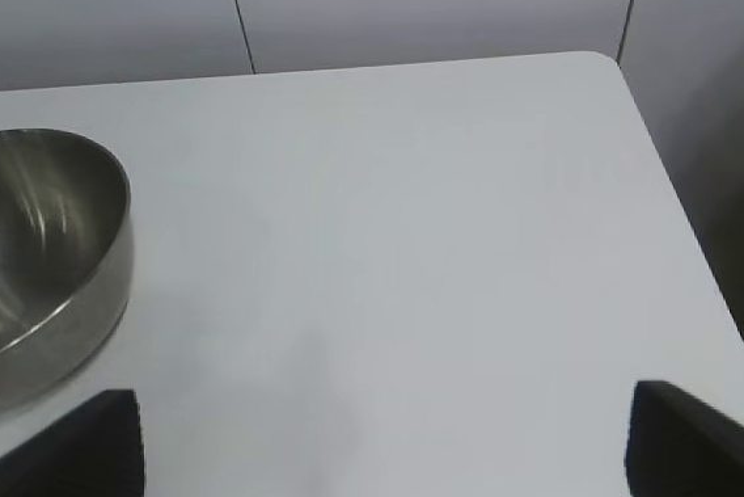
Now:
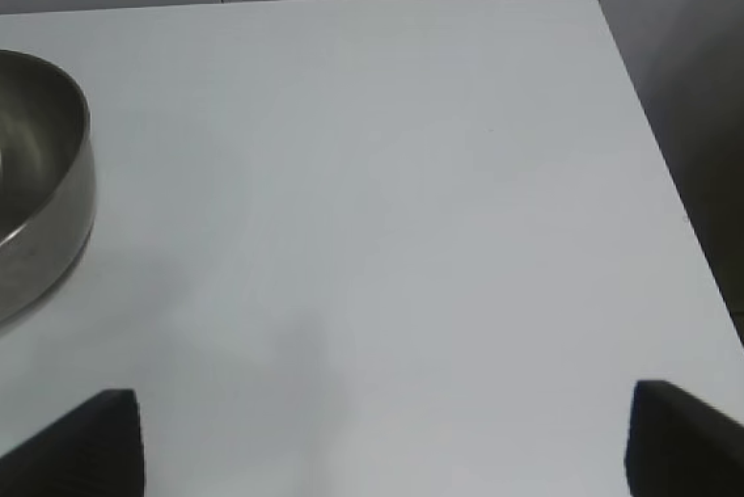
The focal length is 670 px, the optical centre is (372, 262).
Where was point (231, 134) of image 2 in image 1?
[262, 201]
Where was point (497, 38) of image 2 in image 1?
[519, 105]
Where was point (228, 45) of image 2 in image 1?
[260, 113]
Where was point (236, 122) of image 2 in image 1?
[267, 189]
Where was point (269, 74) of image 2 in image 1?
[299, 141]
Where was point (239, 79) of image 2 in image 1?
[270, 146]
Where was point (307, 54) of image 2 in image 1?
[335, 121]
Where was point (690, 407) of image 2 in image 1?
on the gripper
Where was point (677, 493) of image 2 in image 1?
on the gripper
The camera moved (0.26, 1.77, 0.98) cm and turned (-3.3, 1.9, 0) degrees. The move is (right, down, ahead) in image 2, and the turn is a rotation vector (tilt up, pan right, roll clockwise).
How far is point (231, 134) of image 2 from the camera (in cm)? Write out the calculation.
Same point in image 1: (262, 201)
Lens distortion: small
Corrected for the turn = (262, 201) rotated by (3.3, -1.9, 0) degrees = (238, 161)
Disparity in y = 161 - 134 = 27 px
Pixels from centre = 161 - 262 = -101 px
Depth = (focal length * move down - pixels from centre * move ahead) / disparity = (670 * 1.77 - (-101) * 0.98) / 27 = (1185.9 - (-98.98)) / 27 = 1284.88 / 27 = 47.6 cm
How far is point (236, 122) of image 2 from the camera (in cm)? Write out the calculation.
Same point in image 1: (267, 189)
Lens distortion: small
Corrected for the turn = (267, 189) rotated by (3.3, -1.9, 0) degrees = (243, 149)
Disparity in y = 149 - 122 = 27 px
Pixels from centre = 149 - 262 = -113 px
Depth = (focal length * move down - pixels from centre * move ahead) / disparity = (670 * 1.77 - (-113) * 0.98) / 27 = (1185.9 - (-110.74)) / 27 = 1296.64 / 27 = 48.0 cm
